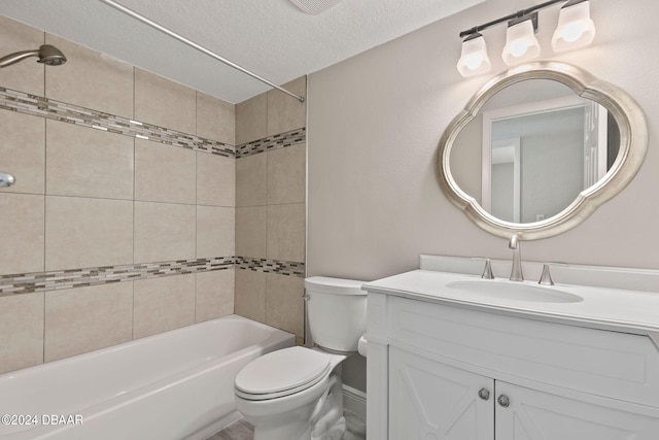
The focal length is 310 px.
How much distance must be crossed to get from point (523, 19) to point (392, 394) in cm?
159

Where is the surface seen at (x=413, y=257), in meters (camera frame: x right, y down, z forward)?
(0.45, 0.20, 1.65)

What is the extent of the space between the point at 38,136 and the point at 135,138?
1.60 ft

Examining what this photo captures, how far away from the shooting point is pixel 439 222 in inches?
61.5

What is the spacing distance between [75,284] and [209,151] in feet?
4.17

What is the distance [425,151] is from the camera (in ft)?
5.29

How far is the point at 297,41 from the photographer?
5.76 ft

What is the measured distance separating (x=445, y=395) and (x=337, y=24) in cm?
176

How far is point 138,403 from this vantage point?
1.38 m

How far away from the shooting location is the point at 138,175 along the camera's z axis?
207cm

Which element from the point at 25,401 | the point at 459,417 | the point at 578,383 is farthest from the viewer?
the point at 25,401

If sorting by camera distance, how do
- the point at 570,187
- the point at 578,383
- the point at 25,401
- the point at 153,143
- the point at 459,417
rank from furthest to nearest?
the point at 153,143, the point at 25,401, the point at 570,187, the point at 459,417, the point at 578,383

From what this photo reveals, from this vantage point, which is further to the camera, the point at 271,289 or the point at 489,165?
the point at 271,289

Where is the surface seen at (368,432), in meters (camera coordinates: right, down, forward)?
(0.15, 0.84, 1.20)

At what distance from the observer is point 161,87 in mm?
2188

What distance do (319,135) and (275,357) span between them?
4.58 feet

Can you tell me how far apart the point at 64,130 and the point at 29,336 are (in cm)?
116

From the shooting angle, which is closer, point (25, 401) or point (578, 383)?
point (578, 383)

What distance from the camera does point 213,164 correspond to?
8.23 ft

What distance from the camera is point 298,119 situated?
2207mm

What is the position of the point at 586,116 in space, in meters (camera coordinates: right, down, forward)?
(1.03, -0.41, 1.22)

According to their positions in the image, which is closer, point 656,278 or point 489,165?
point 656,278

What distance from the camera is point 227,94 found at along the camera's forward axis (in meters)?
2.47
